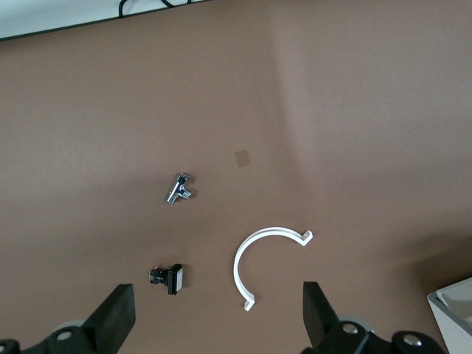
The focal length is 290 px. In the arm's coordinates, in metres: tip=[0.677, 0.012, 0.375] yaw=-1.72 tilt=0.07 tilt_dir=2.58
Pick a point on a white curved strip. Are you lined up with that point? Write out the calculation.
White curved strip: at (304, 239)
Going straight down, the gripper lands at: (239, 181)
Gap right in the image ~ 0.122 m
Gap up in the image ~ -0.111 m
Image right, in the arm's axes = (cos(yaw), sin(yaw)) = (cos(-1.72), sin(-1.72)) = (-0.149, -0.989)
Image up, in the arm's axes = (-sin(yaw), cos(yaw)) = (0.989, -0.149)
Move = gap right * image right + gap up * image up = 0.122 * (-0.149, -0.989) + (-0.111) * (0.989, -0.149) = (-0.128, -0.104) m
Goal = tip + move = (0.677, 0.012) + (-0.128, -0.104) = (0.549, -0.092) m
Length of the move = sqrt((-0.128)**2 + (-0.104)**2) = 0.165 m
Lined up (within 0.02 m)? 0.165 >= 0.02, so no
